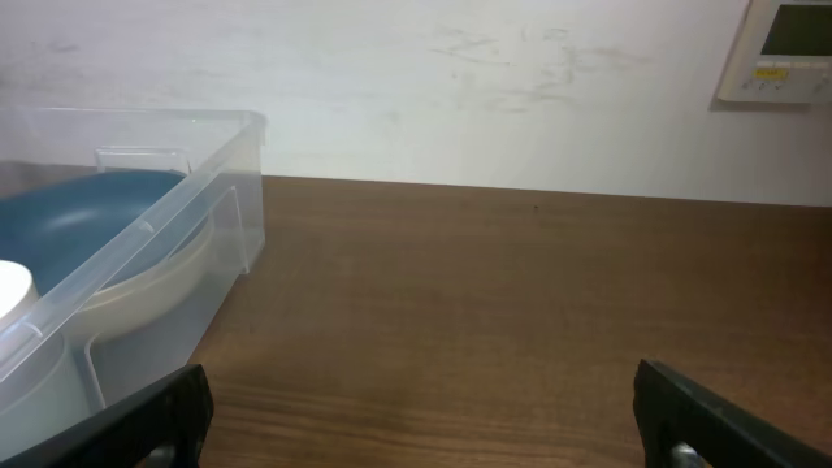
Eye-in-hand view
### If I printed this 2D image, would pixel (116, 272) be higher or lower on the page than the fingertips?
higher

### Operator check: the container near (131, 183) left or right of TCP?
left

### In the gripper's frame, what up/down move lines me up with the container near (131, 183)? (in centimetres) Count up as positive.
-5.7

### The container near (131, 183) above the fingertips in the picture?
yes

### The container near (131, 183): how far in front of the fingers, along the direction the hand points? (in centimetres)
32.4

